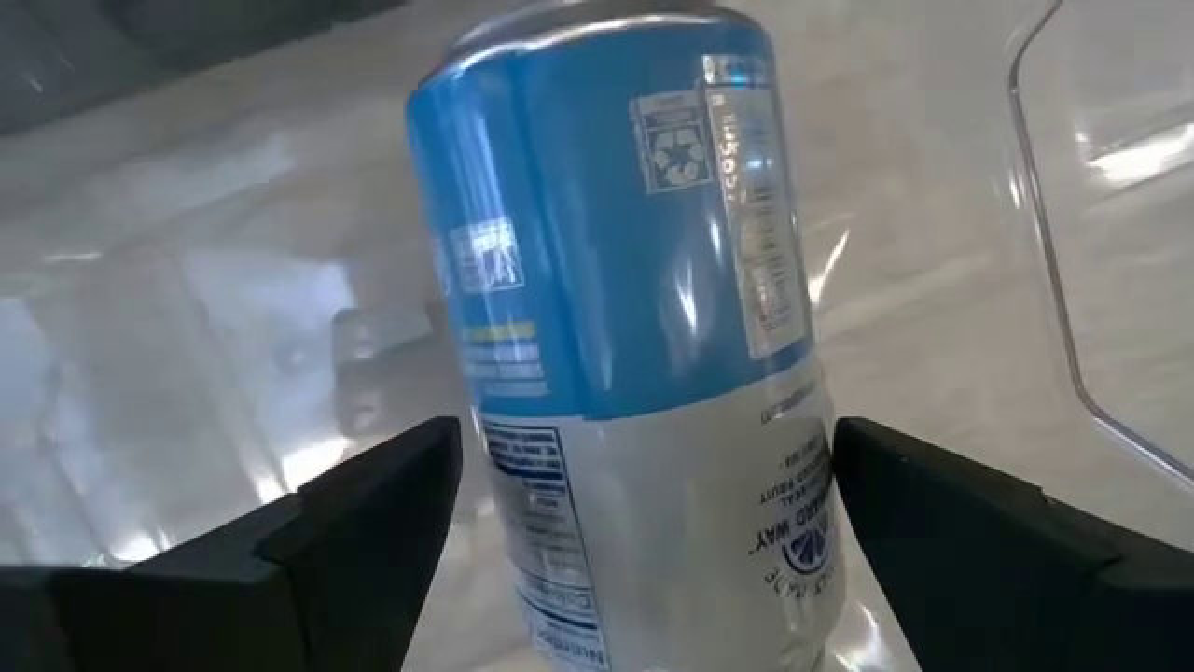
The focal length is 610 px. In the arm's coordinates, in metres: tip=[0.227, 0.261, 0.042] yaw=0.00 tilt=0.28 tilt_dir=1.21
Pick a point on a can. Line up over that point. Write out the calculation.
Can: at (594, 118)
Going straight down, the gripper lands at: (657, 447)
Error right in the image ≈ -0.014 m
Error up in the image ≈ 0.050 m
Image right, in the arm's axes = (cos(yaw), sin(yaw)) = (cos(0.00), sin(0.00)) = (1.000, 0.000)
Image up, in the arm's axes = (-sin(yaw), cos(yaw)) = (0.000, 1.000)
Move = error right * image right + error up * image up = -0.014 * (1.000, 0.000) + 0.050 * (0.000, 1.000) = (-0.014, 0.050) m
Goal = tip + move = (0.227, 0.261) + (-0.014, 0.050) = (0.213, 0.311) m
Length of the move = sqrt((-0.014)^2 + 0.050^2) = 0.052 m
Lined up already (within 0.02 m)? 0.052 >= 0.02, so no
